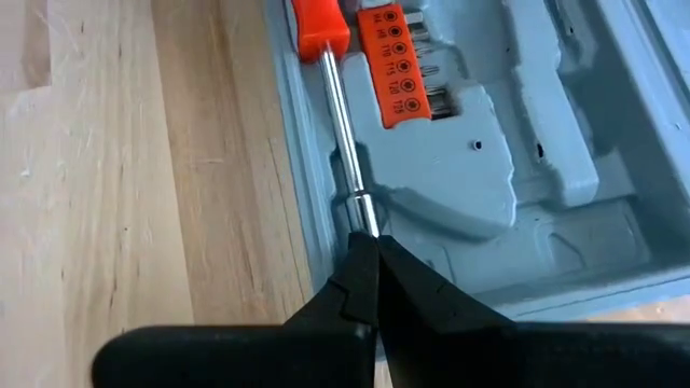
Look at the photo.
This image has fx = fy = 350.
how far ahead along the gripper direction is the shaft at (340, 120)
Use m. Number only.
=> 0.014
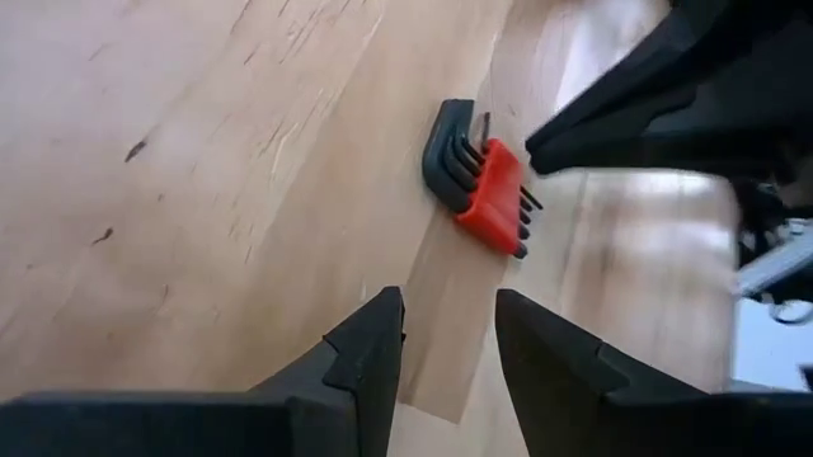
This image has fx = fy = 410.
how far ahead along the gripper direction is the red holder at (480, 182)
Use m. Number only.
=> 0.044
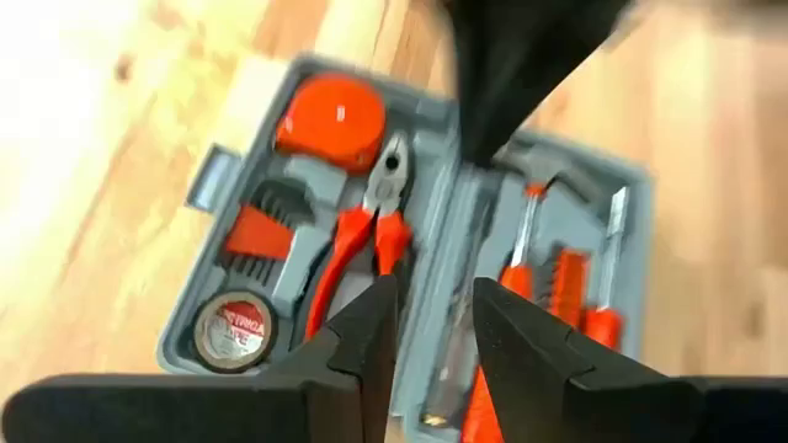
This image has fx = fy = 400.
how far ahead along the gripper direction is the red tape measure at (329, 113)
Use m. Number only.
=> 0.154
